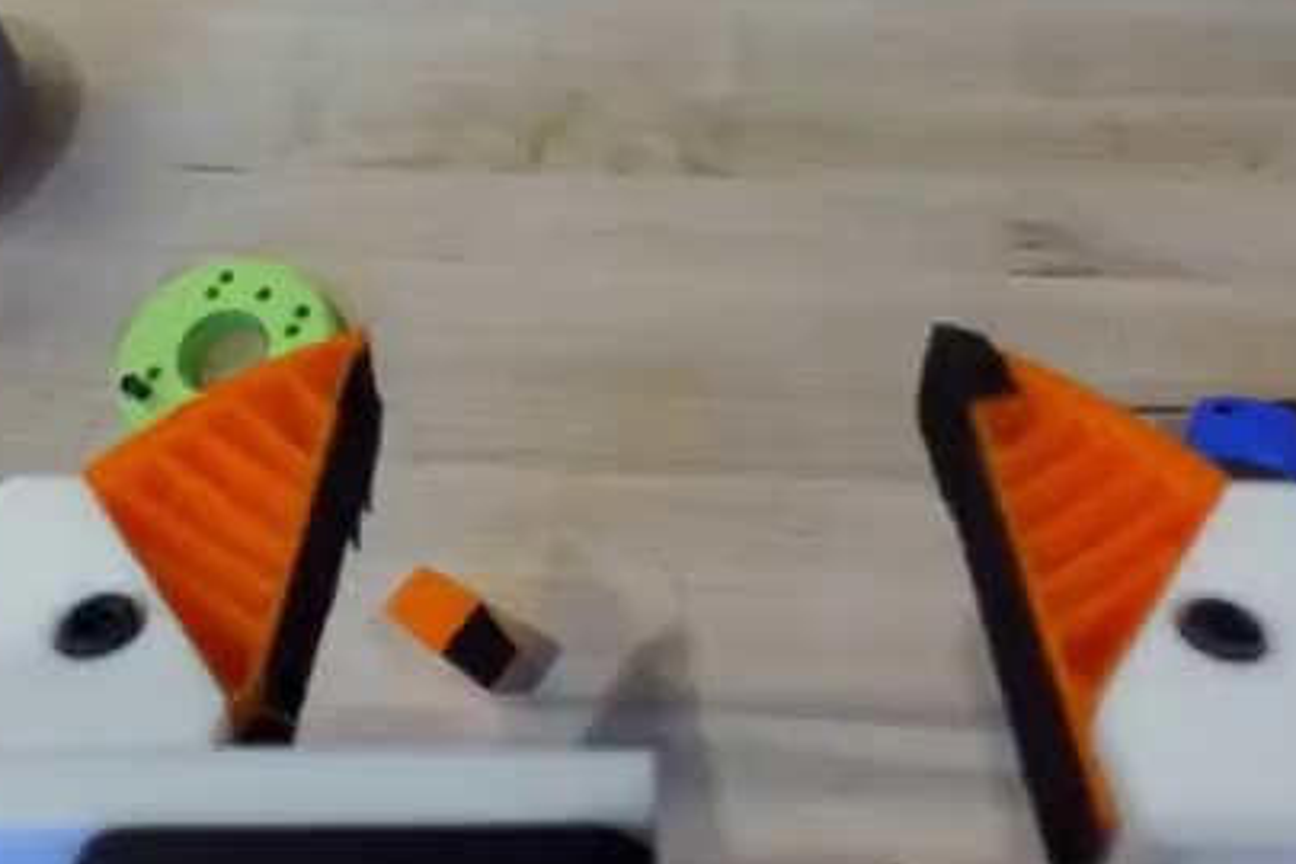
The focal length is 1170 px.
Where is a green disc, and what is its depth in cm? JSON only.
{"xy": [238, 312], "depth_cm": 47.6}
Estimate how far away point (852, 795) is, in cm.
39.8
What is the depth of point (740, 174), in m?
0.512
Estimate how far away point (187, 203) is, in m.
0.523
